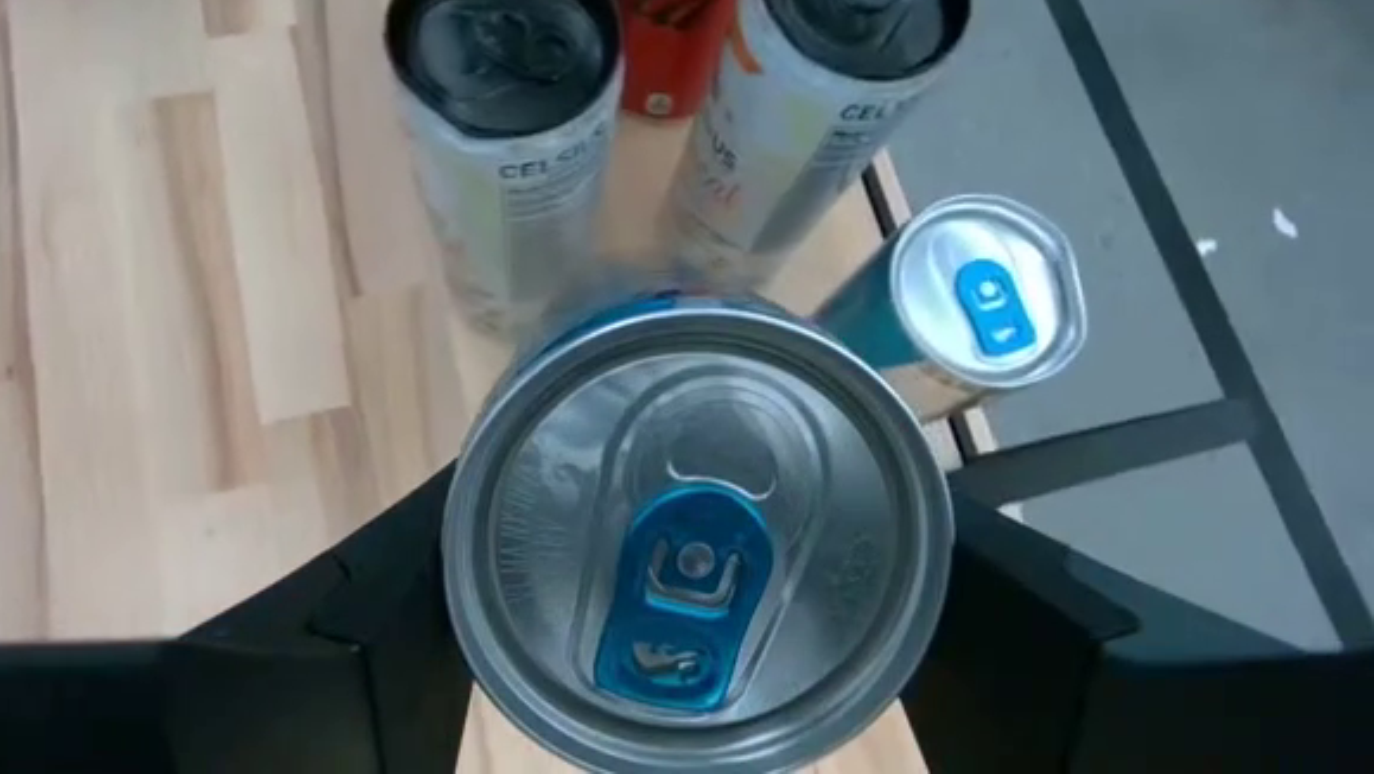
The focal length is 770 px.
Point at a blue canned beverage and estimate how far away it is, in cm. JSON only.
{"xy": [959, 309], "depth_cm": 19.0}
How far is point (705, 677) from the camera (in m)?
0.077
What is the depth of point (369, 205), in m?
0.376
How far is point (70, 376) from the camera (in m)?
0.342
